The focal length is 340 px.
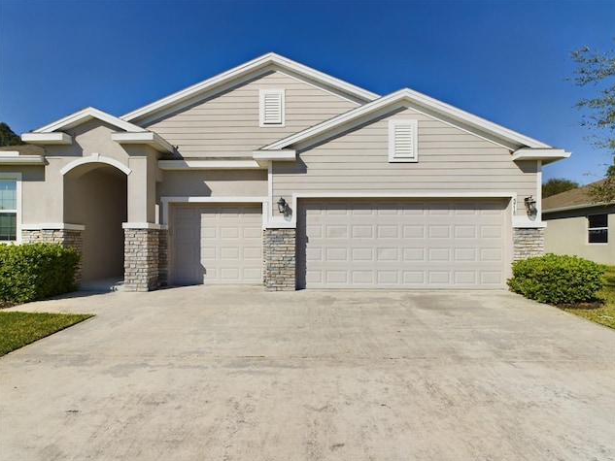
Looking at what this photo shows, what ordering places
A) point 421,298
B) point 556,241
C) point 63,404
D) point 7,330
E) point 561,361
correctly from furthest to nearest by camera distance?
point 556,241 > point 421,298 > point 7,330 > point 561,361 > point 63,404

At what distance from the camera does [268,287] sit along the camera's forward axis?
8.80 metres

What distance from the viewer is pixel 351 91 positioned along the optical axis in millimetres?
10877

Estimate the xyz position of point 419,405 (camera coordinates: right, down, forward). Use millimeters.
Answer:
(1055, 1651, 3182)

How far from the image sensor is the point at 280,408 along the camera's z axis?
3122mm

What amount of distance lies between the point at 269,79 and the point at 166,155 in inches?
160

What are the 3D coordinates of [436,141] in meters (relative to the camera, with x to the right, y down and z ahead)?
(3.41, -2.36, 8.88)

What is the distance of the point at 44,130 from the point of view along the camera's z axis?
8.74 m

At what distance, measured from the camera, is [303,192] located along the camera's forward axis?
354 inches

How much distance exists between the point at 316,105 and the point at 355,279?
5.70 metres

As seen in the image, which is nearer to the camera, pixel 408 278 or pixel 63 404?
pixel 63 404

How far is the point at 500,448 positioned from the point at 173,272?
30.3ft

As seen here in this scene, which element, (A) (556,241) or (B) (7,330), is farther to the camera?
(A) (556,241)

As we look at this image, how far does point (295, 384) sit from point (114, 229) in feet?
34.7

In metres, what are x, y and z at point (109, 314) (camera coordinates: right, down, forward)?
(-3.84, 1.64, 6.52)

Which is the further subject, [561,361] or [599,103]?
[599,103]

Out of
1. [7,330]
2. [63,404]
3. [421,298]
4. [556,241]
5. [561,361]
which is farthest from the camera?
[556,241]

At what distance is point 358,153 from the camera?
894 cm

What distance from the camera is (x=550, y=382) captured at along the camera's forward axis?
3.64 meters

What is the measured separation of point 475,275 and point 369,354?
590 centimetres

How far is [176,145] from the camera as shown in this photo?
34.3ft

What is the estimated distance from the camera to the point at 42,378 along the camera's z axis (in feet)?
12.3

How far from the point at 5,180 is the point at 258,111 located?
7523 millimetres
